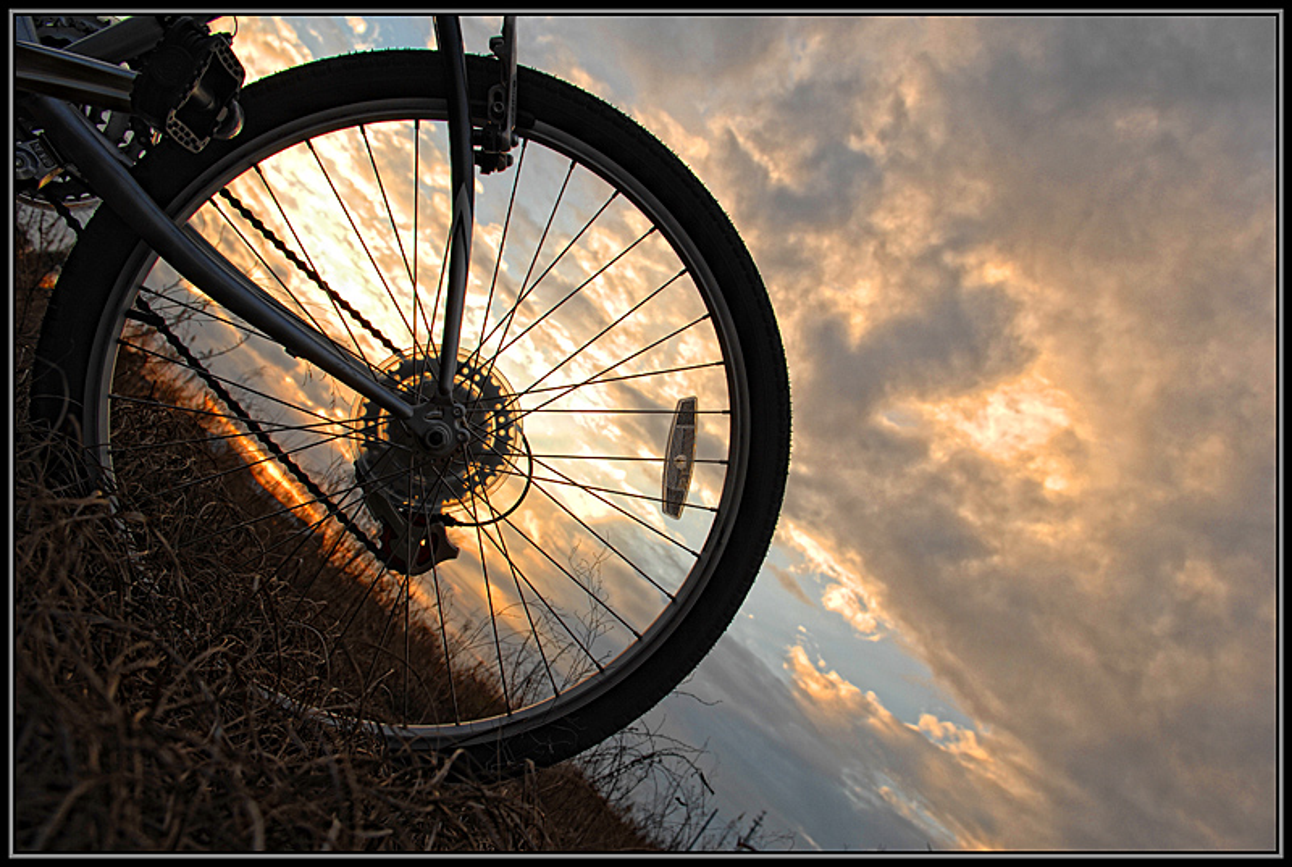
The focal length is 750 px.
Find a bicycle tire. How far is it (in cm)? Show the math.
Pixel: (606, 162)
Edges: (141, 162), (748, 588)
Size in pixels = √((748 − 141)² + (588 − 162)²) = 742 px
Physical size ≈ 65.9 cm
Distance = focal length × physical size / size in pixels = 750 × 65.9 / 742 = 66.6 cm
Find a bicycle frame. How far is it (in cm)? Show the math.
Pixel: (189, 247)
Edges: (15, 58), (461, 315)
Size in pixels = √((461 − 15)² + (315 − 58)²) = 515 px
Physical size ≈ 40.3 cm
Distance = focal length × physical size / size in pixels = 750 × 40.3 / 515 = 58.7 cm
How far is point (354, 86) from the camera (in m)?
0.631
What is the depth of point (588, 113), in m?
0.658
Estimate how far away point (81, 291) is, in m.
0.636
